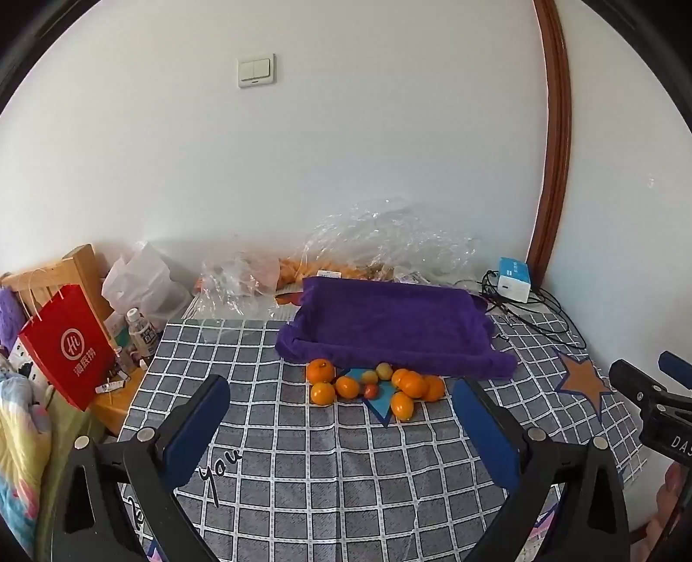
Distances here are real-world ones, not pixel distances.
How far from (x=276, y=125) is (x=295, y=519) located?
71.4 centimetres

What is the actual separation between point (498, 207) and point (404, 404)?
602 millimetres

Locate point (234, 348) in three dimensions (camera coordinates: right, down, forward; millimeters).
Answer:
(-195, 117, 430)

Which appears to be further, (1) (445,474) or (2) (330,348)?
(2) (330,348)

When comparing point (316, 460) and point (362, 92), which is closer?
point (316, 460)

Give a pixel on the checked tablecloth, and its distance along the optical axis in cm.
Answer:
[346,477], 24.9 cm

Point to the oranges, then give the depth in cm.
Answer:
(348, 388), 35.0 cm

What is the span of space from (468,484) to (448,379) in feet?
0.589

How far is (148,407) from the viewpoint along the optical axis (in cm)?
29.5

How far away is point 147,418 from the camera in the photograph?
0.914 ft

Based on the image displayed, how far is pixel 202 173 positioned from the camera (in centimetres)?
56.8

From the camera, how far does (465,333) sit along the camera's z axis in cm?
47.1

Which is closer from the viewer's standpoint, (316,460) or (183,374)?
(316,460)

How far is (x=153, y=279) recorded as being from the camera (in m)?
0.543

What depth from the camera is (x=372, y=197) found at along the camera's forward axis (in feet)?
2.062

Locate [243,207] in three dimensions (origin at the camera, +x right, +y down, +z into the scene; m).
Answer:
(-0.254, -0.188, 0.620)

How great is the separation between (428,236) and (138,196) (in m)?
0.799

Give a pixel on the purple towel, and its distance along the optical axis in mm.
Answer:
(394, 325), 496 mm

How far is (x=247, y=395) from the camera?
0.350 m

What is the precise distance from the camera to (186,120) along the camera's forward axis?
492 millimetres
